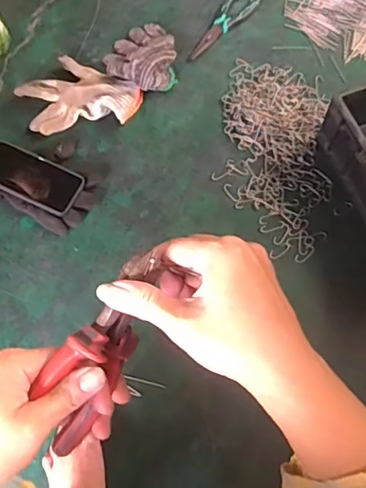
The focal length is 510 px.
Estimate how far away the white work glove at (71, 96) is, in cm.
92.8
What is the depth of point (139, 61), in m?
0.92
